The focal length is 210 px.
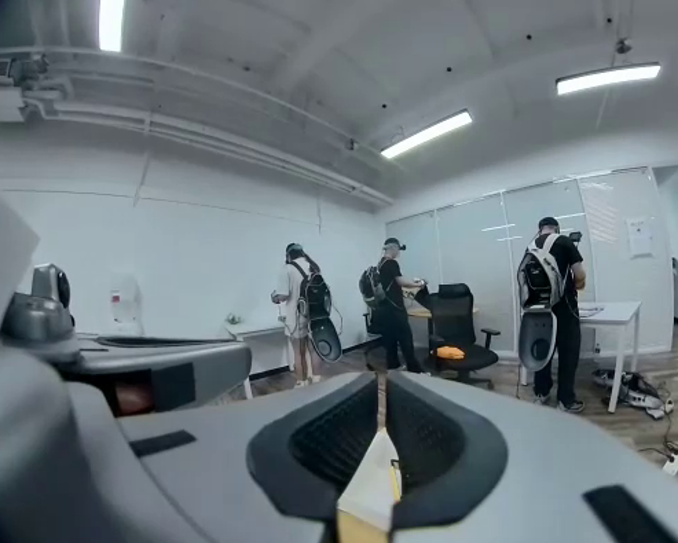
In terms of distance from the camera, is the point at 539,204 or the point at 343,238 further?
the point at 343,238

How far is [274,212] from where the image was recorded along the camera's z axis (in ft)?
8.873

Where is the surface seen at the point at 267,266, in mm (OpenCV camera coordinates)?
(-887, -67, 2595)

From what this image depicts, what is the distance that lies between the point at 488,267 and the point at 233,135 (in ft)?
11.170

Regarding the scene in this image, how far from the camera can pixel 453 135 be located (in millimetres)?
2680

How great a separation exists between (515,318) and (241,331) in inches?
123.57

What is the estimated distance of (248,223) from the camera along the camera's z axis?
8.133ft

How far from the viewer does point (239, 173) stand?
2.432m

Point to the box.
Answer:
(369, 484)

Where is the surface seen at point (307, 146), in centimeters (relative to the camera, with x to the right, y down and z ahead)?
(-52.2, -183.9, 287.0)

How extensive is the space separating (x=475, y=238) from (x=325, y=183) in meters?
2.271

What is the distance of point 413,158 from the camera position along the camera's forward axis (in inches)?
129.22

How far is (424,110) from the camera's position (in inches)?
84.38

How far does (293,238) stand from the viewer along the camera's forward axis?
285.6 centimetres

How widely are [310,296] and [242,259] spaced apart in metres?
1.100

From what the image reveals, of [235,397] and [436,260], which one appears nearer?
[235,397]

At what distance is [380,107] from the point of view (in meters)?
2.492
